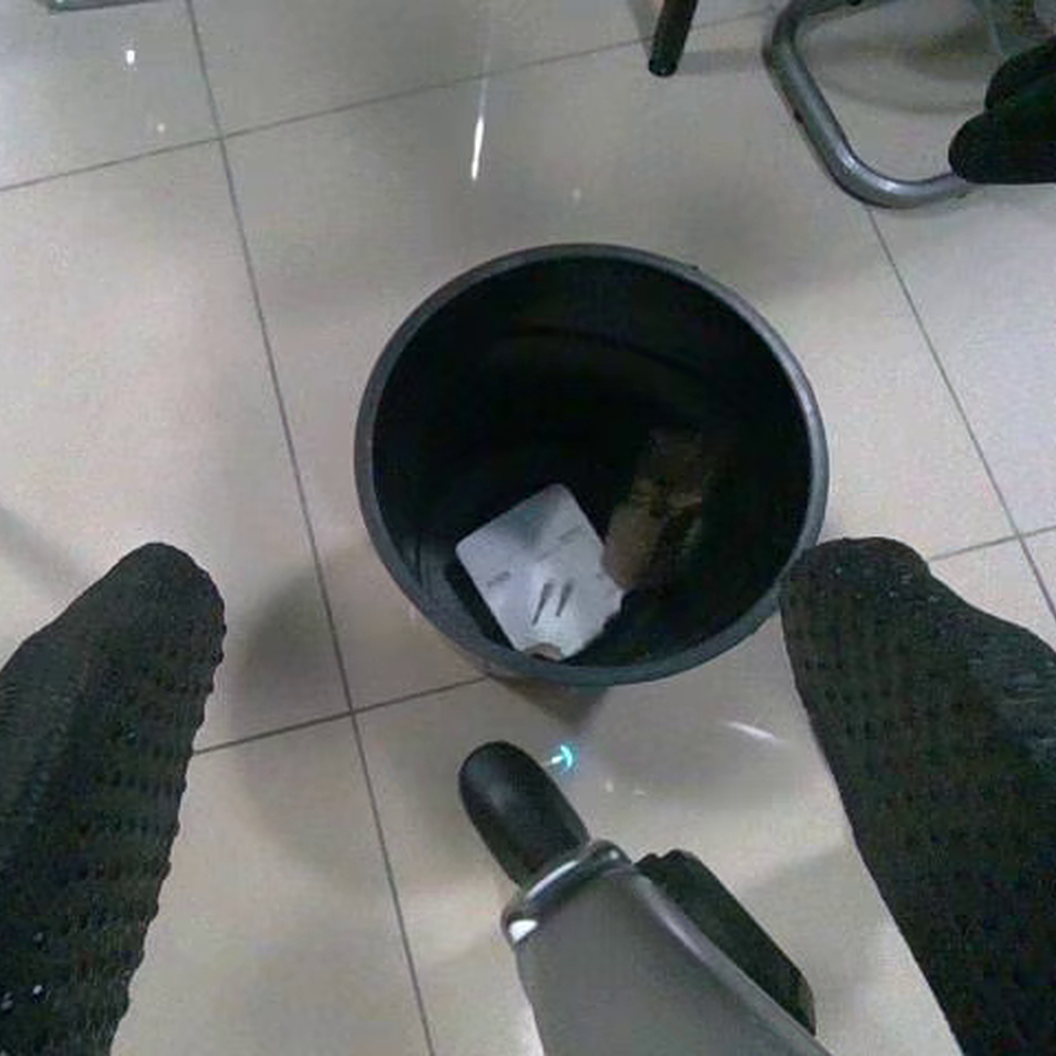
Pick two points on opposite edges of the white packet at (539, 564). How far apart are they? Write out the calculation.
Actual size ≈ 12.0 cm
Edges: (506, 510), (588, 645)
Apparent size = √((588 - 506)² + (645 - 510)²) = 158 px
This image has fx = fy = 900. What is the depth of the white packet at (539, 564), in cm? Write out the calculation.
Distance = focal length · actual size / apparent size = 900 · 12.0 / 158 = 68.4 cm
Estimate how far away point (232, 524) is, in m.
0.720
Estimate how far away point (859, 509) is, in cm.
72.3
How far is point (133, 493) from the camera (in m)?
0.729
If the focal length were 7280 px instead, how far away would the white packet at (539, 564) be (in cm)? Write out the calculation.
Distance = focal length · actual size / apparent size = 7280 · 12.0 / 158 = 552.9 cm
